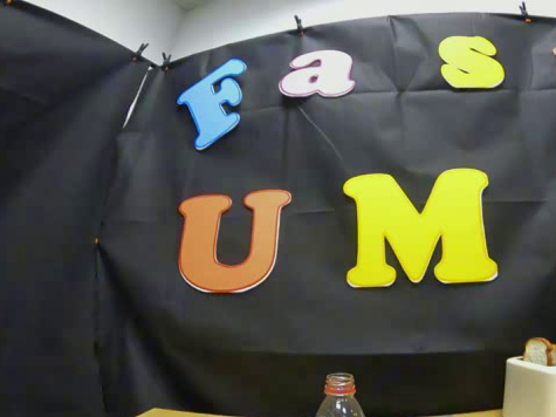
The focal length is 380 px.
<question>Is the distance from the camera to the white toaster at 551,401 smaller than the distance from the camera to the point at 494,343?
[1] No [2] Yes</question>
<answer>[2]</answer>
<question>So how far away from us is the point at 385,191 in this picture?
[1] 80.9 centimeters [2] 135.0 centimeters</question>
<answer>[1]</answer>
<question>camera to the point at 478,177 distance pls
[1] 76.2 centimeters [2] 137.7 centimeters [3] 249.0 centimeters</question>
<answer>[1]</answer>
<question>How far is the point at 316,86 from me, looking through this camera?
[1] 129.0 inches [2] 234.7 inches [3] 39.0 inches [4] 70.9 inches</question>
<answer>[3]</answer>
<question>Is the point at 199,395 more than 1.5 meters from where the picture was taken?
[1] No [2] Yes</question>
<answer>[1]</answer>
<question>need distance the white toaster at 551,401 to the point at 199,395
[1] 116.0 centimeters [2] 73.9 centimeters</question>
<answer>[2]</answer>
